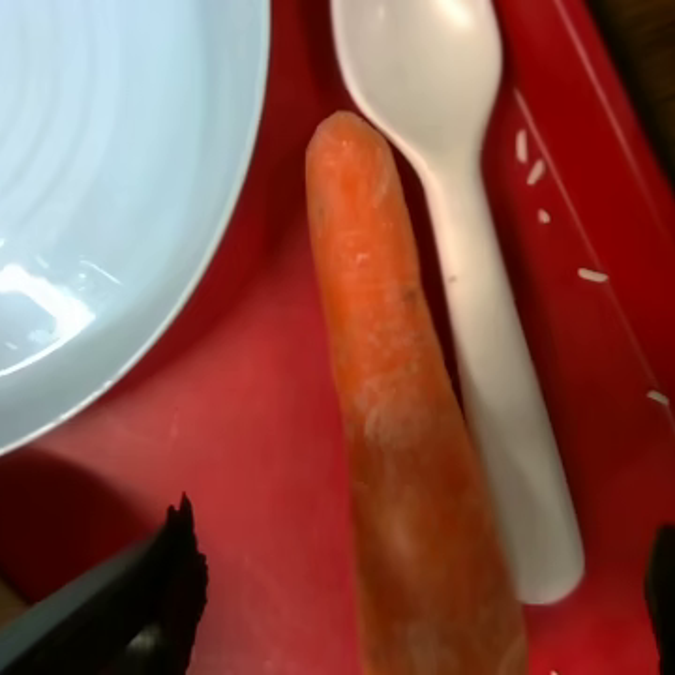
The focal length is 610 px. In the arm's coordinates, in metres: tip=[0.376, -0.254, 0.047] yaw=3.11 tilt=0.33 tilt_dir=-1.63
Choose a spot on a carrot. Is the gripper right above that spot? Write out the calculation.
Carrot: at (437, 608)
Where the gripper would land: (418, 504)
Gap right in the image ≈ 0.005 m
Gap up in the image ≈ -0.019 m
Image right, in the arm's axes = (cos(yaw), sin(yaw)) = (cos(3.11), sin(3.11)) = (-1.000, 0.032)
Image up, in the arm's axes = (-sin(yaw), cos(yaw)) = (-0.032, -1.000)
Move = gap right × image right + gap up × image up = 0.005 × (-1.000, 0.032) + (-0.019) × (-0.032, -1.000) = (-0.004, 0.019) m
Goal = tip + move = (0.376, -0.254) + (-0.004, 0.019) = (0.372, -0.235) m
Distance to move = √((-0.004)² + 0.019²) = 0.019 m
Lined up (within 0.02 m)? 0.019 < 0.02, so yes
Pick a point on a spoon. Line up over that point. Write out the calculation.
Spoon: at (417, 45)
Where the gripper would land: (418, 504)
Gap right in the image ≈ -0.001 m
Gap up in the image ≈ 0.088 m
Image right, in the arm's axes = (cos(yaw), sin(yaw)) = (cos(3.11), sin(3.11)) = (-1.000, 0.032)
Image up, in the arm's axes = (-sin(yaw), cos(yaw)) = (-0.032, -1.000)
Move = gap right × image right + gap up × image up = -0.001 × (-1.000, 0.032) + 0.088 × (-0.032, -1.000) = (-0.002, -0.088) m
Goal = tip + move = (0.376, -0.254) + (-0.002, -0.088) = (0.374, -0.342) m
Distance to move = √((-0.002)² + (-0.088)²) = 0.088 m
Lined up before the move (within 0.02 m)? 0.088 ≥ 0.02, so no
